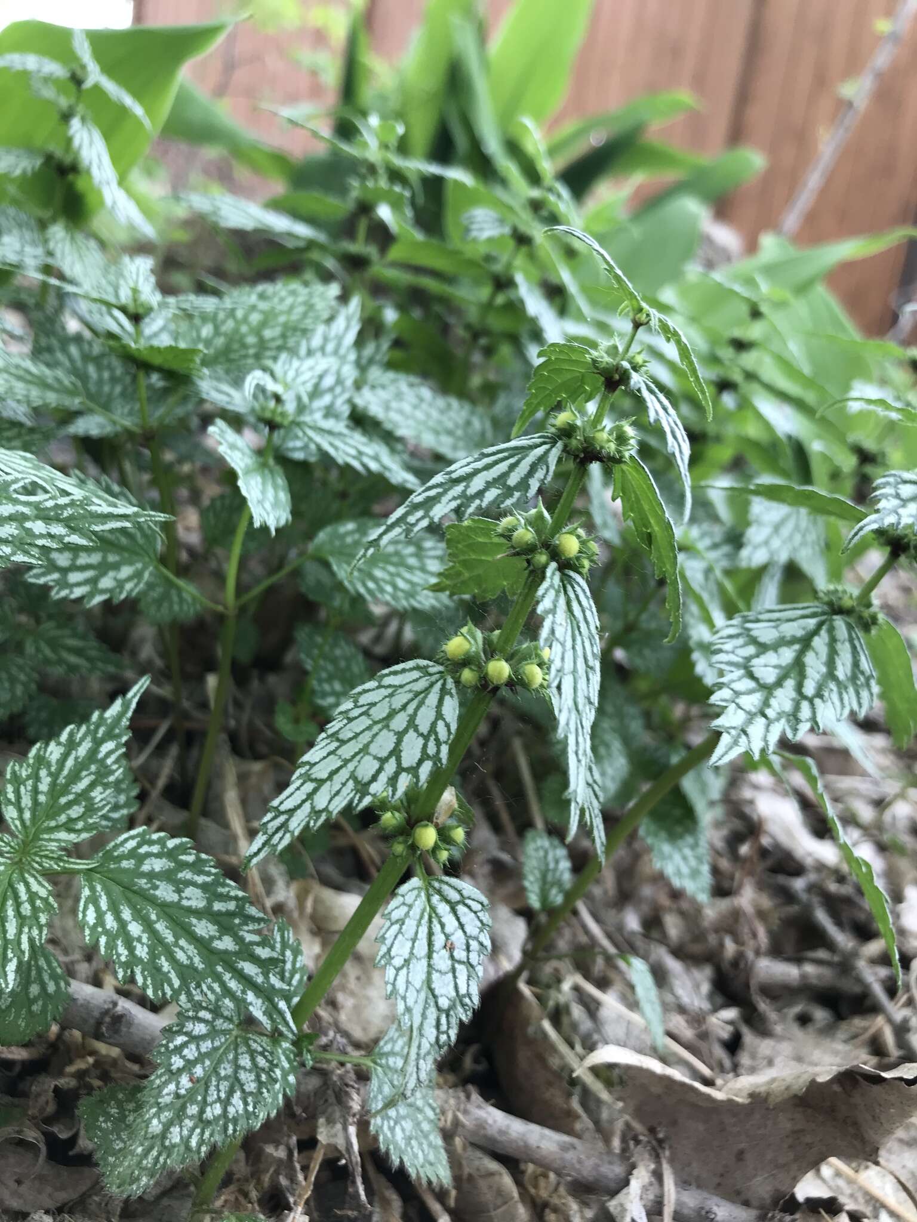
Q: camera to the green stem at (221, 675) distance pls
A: Its depth is about 26.6cm.
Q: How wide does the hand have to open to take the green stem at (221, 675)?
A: Best guess: 0.4cm.
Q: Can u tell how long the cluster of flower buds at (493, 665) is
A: My estimate is 1.9cm.
